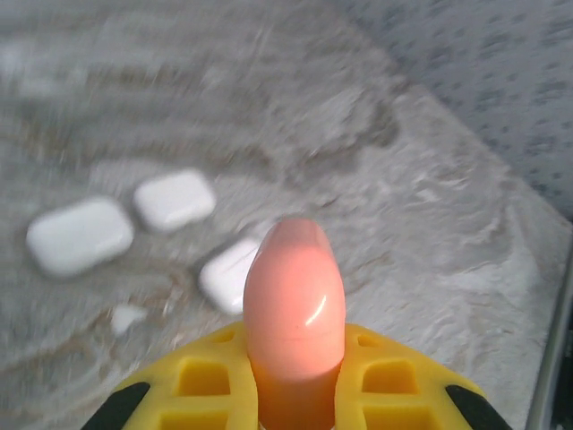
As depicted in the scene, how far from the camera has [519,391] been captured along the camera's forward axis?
1.090ft

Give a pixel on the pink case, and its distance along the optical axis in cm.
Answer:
(295, 291), 6.9 cm

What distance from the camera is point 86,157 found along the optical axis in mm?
285

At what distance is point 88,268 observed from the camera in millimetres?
240

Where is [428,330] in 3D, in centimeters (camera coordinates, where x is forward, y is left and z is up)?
(32.8, -12.9, -10.7)

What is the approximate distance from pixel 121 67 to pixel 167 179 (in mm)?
160

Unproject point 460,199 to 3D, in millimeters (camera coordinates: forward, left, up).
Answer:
(467, -227, 22)

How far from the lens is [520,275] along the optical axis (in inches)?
16.95

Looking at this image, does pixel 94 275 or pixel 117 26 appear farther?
pixel 117 26

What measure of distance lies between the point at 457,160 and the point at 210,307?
1.403ft

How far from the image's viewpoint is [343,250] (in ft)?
1.111

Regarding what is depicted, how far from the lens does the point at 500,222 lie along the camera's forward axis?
47.6 centimetres

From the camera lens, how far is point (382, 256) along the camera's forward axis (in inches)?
13.97

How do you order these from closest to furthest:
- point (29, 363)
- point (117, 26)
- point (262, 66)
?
1. point (29, 363)
2. point (117, 26)
3. point (262, 66)

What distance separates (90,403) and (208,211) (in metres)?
0.149

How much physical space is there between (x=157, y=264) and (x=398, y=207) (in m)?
0.271

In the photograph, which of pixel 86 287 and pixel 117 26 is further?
pixel 117 26

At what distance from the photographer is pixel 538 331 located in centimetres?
38.8
